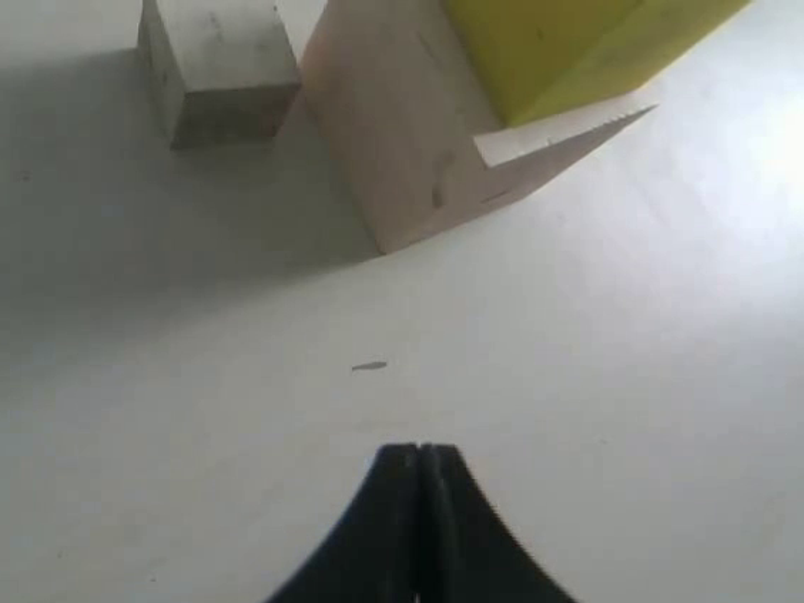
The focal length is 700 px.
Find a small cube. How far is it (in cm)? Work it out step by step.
Pixel: (218, 70)
Endpoints: (150, 74), (298, 74)
Size in pixels = 298 − 150 = 148 px
Real size ≈ 5.0 cm
Depth = focal length × real size ÷ size in pixels = 700 × 5.0 ÷ 148 = 23.6 cm
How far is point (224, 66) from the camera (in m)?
0.217
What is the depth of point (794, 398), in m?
0.344
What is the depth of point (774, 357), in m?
0.346
